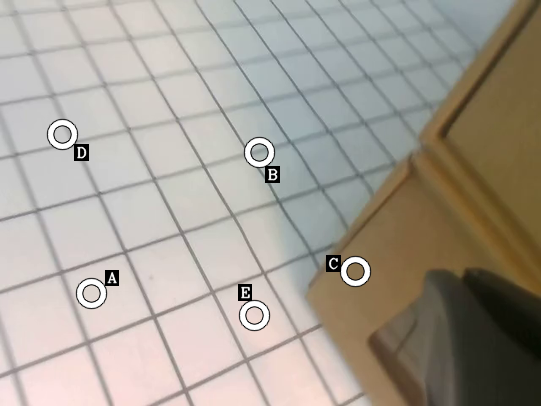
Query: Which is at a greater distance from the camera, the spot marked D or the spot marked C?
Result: The spot marked D
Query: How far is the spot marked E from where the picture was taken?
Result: Around 35.6 cm
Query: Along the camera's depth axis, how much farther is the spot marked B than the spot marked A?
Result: Around 11.0 cm
